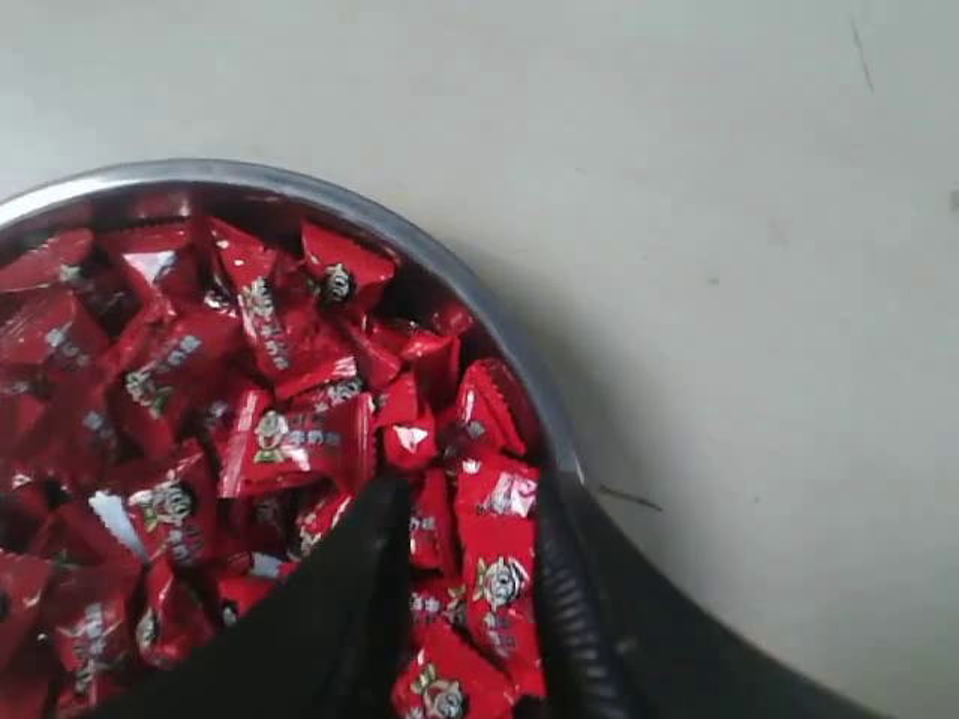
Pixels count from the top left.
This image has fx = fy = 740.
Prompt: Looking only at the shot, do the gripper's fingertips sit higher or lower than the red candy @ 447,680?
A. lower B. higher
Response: B

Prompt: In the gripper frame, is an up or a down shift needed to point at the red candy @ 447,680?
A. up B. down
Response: B

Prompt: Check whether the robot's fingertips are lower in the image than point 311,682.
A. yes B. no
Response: B

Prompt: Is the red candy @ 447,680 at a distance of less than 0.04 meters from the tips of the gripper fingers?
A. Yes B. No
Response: B

